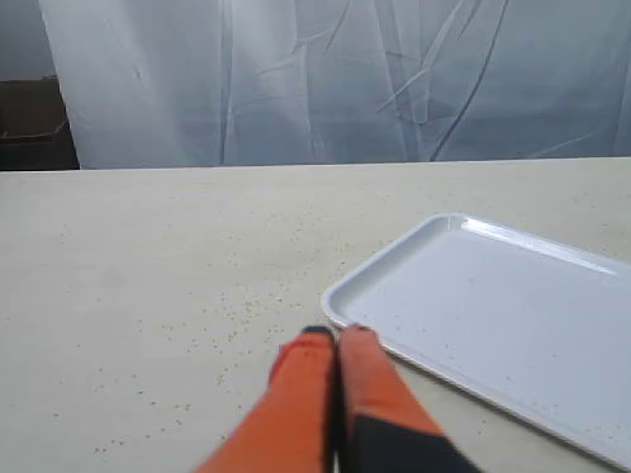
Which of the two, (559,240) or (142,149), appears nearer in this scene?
(559,240)

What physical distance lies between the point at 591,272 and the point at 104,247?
0.41m

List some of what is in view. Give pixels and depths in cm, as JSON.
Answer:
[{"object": "cardboard box", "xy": [5, 119], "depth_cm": 94.2}, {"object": "tray", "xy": [564, 334], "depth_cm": 42.3}]

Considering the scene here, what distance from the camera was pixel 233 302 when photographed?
0.48 m

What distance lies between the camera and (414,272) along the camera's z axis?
49.4 centimetres

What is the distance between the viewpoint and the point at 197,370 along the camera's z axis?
414 mm

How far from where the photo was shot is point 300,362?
100mm

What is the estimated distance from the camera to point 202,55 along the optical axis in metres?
0.77

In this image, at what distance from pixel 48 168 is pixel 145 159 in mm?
128

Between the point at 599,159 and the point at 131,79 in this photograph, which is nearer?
the point at 599,159

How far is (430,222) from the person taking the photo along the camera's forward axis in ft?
1.77

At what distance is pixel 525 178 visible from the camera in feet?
2.09

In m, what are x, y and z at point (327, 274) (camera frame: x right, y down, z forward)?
(0.010, 0.030, 0.502)

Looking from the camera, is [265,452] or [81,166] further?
[81,166]

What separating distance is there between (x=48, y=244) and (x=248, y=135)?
323mm

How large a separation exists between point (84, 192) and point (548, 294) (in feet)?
1.53

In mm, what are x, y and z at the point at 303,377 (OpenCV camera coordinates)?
(-2, 21, 95)

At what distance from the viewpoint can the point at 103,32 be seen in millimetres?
765
